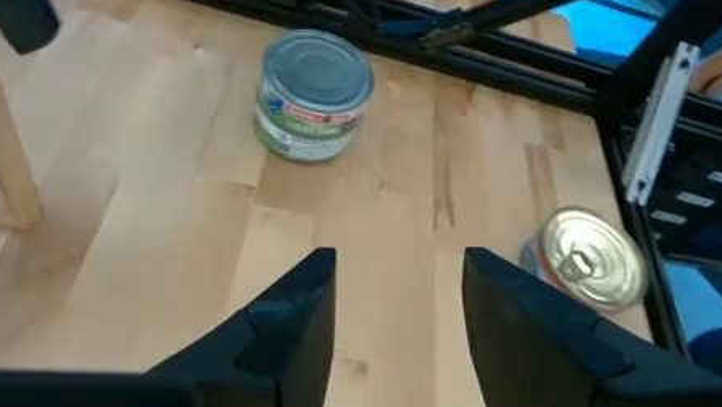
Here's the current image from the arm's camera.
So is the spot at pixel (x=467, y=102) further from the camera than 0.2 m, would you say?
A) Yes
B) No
A
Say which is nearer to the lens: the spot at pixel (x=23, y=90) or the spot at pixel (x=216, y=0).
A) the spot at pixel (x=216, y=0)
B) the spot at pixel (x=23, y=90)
B
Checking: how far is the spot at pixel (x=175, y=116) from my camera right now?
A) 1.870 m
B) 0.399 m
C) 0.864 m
B
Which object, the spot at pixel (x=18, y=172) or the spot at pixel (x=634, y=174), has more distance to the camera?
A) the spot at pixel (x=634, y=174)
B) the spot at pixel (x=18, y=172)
A
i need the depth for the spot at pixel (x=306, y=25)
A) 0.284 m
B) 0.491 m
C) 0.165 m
B
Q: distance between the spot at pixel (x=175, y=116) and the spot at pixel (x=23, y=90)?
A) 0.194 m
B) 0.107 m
B
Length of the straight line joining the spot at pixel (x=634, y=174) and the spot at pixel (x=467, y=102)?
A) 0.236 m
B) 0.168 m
B
